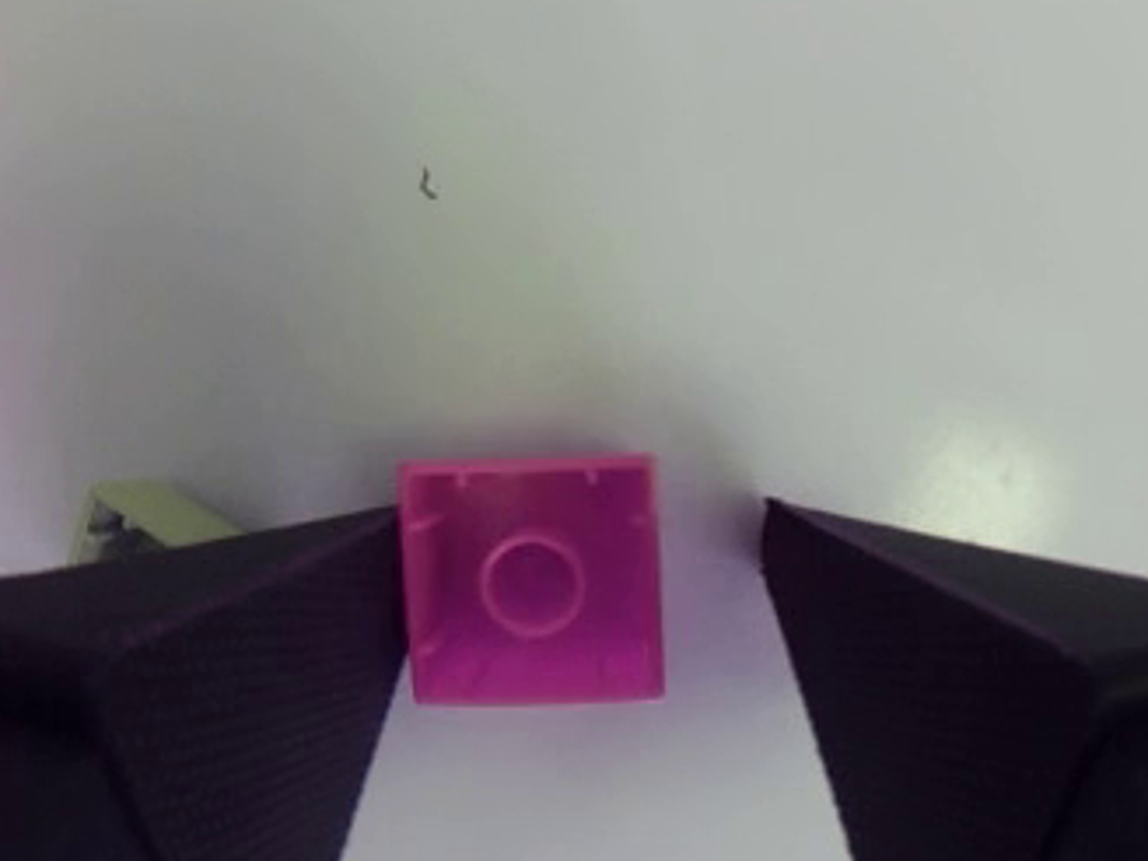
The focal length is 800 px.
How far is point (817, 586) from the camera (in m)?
0.090
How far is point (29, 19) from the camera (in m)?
0.129
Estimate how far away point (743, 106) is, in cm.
12.5
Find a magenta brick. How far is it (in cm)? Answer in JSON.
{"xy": [526, 530], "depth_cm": 9.6}
